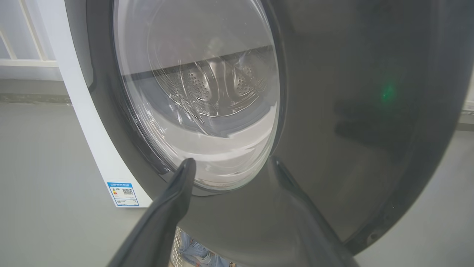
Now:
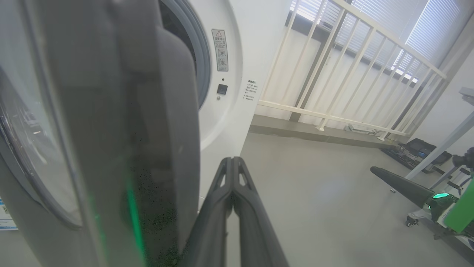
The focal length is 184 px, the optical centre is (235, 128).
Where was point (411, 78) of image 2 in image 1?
out of view
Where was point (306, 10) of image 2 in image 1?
out of view
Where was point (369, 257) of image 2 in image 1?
out of view
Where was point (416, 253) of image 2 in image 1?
out of view
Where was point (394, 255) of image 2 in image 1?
out of view
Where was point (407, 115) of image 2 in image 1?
out of view
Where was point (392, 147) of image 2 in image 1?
out of view
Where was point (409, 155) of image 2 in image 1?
out of view
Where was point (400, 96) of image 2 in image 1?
out of view
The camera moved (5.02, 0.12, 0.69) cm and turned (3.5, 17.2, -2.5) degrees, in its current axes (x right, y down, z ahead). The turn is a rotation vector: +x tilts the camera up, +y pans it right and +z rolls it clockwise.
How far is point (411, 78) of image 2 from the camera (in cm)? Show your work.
Same point in image 1: out of view, so can't triangulate
Depth ≈ 149.6 cm
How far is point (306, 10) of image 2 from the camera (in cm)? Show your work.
Same point in image 1: out of view, so can't triangulate
Depth ≈ 103.5 cm
